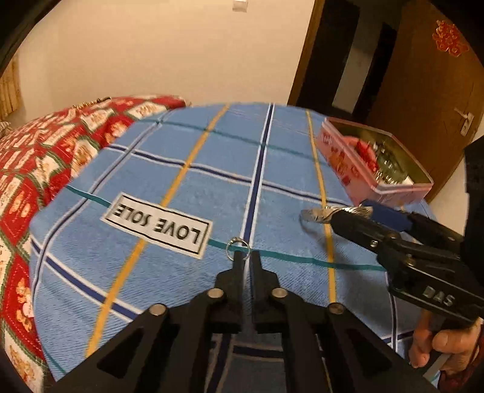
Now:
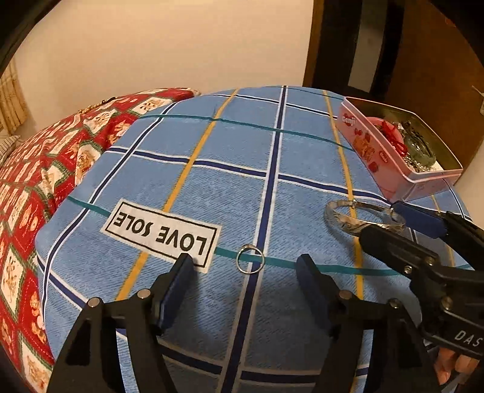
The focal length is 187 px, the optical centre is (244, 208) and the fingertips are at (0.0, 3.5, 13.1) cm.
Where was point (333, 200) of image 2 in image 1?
[309, 206]
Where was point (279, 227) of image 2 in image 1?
[262, 225]
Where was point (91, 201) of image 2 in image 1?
[91, 191]
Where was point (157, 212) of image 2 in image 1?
[156, 206]
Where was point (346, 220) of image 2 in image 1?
[319, 213]
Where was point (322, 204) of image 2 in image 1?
[299, 209]
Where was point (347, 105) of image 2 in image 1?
[326, 126]
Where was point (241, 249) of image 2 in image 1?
[230, 241]
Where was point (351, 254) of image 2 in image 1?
[324, 250]
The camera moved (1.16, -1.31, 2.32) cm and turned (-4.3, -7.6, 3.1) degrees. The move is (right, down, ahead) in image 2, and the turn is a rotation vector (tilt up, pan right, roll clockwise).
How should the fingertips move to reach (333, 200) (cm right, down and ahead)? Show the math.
Match in image 1: (309, 206)
Lens distortion: small
Without the rotation = (309, 206) rotated by (4.3, 7.6, -3.1) degrees = (338, 187)
Parallax in y = 187 - 200 = -13 px
Pixels from centre = 187 - 208 = -21 px
Depth = (focal length × move down - pixels from centre × move ahead) / parallax = (187 × (-1.31) - (-21) × 2.32) / (-13) = (-244.97 - (-48.72)) / (-13) = -196.25 / (-13) = 15.1 cm
Right of the camera ≈ 7.9 cm
Down from the camera ≈ -0.7 cm
From the fingertips = (right, down, depth) - fingertips = (7.9, -0.7, 15.1) - (0.0, 3.5, 13.1) = (7.9, -4.2, 2.0) cm
Between the fingers? no
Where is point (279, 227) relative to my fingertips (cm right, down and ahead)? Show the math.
Match in image 1: (262, 225)
Lens distortion: small
Without the rotation = (262, 225) rotated by (4.3, 7.6, -3.1) degrees = (288, 209)
Parallax in y = 209 - 227 = -18 px
Pixels from centre = 209 - 208 = 1 px
Depth = (focal length × move down - pixels from centre × move ahead) / parallax = (187 × (-1.31) - 1 × 2.32) / (-18) = (-244.97 - 2.32) / (-18) = -247.29 / (-18) = 13.7 cm
Right of the camera = (x - centre x) × depth / focal length = (279 - 244) × 13.7 / 187 = 2.6 cm
Down from the camera = (y - centre y) × depth / focal length = (227 - 208) × 13.7 / 187 = 1.4 cm
From the fingertips = (right, down, depth) - fingertips = (2.6, 1.4, 13.7) - (0.0, 3.5, 13.1) = (2.6, -2.1, 0.6) cm
Between the fingers? no
